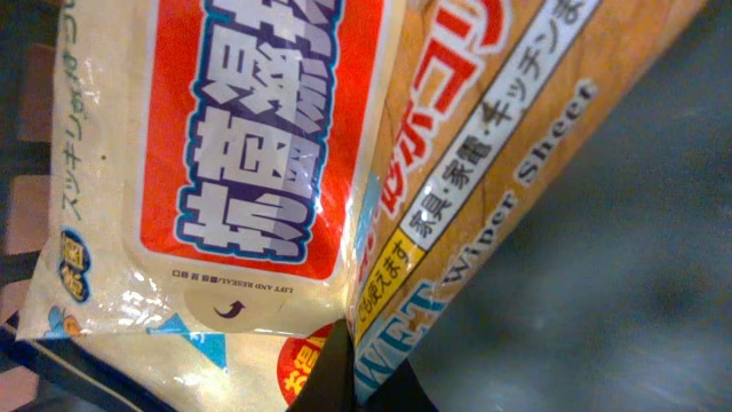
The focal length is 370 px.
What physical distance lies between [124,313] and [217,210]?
0.042 m

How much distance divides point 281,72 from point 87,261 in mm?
67

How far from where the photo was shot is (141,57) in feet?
0.227

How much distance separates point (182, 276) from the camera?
0.287 feet

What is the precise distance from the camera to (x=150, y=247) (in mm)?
84

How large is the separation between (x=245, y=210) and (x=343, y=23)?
0.141ft

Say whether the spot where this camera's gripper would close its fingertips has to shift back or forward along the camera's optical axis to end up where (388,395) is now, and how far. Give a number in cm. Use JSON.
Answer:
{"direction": "back", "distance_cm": 3.5}

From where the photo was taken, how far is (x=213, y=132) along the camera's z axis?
7.4 centimetres

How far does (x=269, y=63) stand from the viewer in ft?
0.229

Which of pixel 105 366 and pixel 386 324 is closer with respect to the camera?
pixel 386 324

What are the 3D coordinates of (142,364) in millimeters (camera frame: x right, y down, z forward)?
(-70, 49, 115)

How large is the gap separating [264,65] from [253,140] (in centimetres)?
1.5

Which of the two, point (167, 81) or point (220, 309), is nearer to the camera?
point (167, 81)

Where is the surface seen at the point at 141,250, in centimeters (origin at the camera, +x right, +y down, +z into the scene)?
(-5.2, 1.0, 8.5)

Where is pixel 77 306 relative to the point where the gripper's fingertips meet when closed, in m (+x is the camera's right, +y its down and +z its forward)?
(-0.074, -0.008, 0.000)

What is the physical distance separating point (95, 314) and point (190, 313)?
0.026 meters

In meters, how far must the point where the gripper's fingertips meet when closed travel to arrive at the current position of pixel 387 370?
0.029

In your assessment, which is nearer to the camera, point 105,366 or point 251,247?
point 251,247

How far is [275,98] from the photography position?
7.3 cm

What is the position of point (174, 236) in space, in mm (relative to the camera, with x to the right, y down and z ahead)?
(-43, 7, 82)

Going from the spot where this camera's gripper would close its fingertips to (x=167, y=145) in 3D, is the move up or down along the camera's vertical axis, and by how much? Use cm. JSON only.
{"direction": "up", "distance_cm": 4.6}

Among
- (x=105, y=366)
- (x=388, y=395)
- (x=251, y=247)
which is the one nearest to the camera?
(x=388, y=395)

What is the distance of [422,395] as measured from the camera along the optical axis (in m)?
0.059

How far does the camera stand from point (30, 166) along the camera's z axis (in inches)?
3.89

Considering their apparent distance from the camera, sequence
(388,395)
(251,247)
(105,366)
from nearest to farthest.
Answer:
(388,395) → (251,247) → (105,366)

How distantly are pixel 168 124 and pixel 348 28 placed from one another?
40 mm

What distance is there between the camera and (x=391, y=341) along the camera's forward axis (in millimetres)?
67
